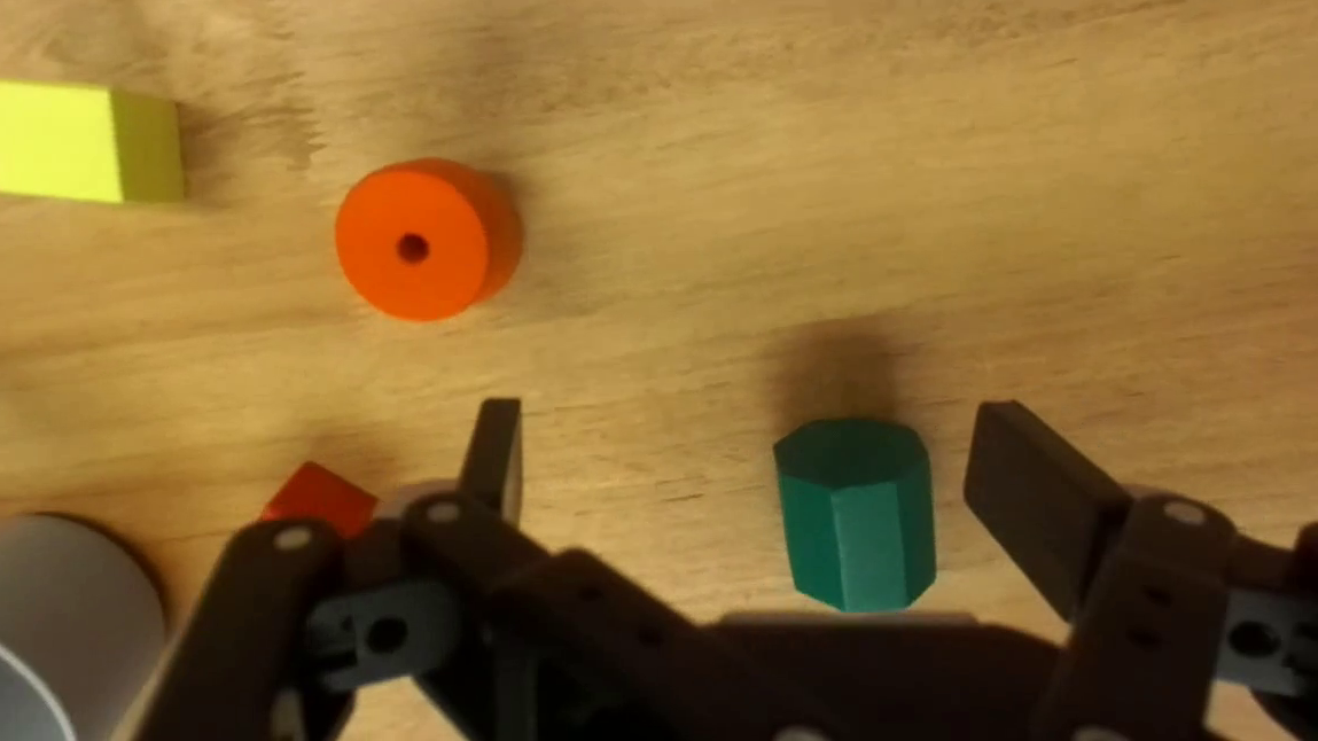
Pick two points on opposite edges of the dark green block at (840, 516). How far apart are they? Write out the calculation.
Real span: about 3.8 cm
Opposite edges: (782, 520), (933, 510)
Span in pixels = sqrt((933 - 782)^2 + (520 - 510)^2) = 151 px
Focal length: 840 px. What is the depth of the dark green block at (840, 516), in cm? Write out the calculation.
Distance from the camera = focal length * real span / span in pixels = 840 * 3.8 / 151 = 21.1 cm
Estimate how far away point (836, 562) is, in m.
0.21
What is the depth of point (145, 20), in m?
0.22
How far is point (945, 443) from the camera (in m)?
0.24
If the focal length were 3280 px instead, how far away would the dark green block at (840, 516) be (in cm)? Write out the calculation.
Distance from the camera = focal length * real span / span in pixels = 3280 * 3.8 / 151 = 82.5 cm
